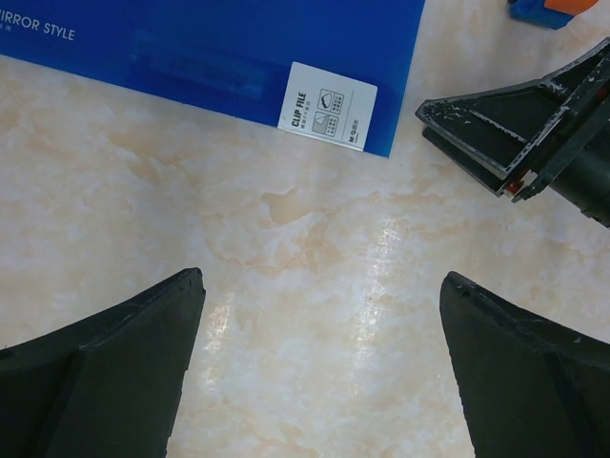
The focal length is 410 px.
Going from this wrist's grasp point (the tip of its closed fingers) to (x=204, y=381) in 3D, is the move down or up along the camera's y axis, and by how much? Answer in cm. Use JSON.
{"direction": "down", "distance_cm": 11.0}

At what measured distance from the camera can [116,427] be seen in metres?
0.092

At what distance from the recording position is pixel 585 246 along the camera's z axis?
1.318 ft

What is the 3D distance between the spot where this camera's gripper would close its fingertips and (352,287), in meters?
0.220

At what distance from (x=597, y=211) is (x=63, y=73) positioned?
39.2cm

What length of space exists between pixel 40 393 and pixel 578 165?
0.994ft

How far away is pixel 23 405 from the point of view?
6.3 cm

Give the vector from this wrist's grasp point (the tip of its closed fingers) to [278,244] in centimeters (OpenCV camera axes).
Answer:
(-2.7, -0.6, 19.9)

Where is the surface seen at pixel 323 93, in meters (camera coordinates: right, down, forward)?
(0.015, -0.106, 0.322)

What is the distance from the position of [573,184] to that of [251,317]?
0.263 m

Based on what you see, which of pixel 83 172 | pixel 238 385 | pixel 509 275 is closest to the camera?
pixel 83 172

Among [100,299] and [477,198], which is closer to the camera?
[100,299]

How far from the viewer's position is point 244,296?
34.8cm

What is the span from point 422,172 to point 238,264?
179 mm

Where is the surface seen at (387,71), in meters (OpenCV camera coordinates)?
(0.069, -0.132, 0.340)

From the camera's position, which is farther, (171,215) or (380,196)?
(380,196)

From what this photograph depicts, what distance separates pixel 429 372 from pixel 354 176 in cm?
19.9

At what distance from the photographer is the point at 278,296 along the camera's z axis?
35.3 cm

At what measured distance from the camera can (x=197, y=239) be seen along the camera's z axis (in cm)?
33.6

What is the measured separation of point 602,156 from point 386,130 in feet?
0.511

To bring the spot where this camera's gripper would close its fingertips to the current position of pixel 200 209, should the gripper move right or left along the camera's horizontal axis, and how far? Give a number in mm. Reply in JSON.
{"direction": "left", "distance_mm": 88}

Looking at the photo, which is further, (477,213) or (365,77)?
(477,213)

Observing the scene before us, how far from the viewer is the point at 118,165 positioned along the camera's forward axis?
31.9cm

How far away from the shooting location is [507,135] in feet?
0.897

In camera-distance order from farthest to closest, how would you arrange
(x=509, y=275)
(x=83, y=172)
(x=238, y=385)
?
(x=509, y=275) → (x=238, y=385) → (x=83, y=172)

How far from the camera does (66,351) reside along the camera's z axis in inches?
3.10

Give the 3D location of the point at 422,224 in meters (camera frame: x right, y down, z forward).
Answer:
(0.106, -0.004, 0.368)
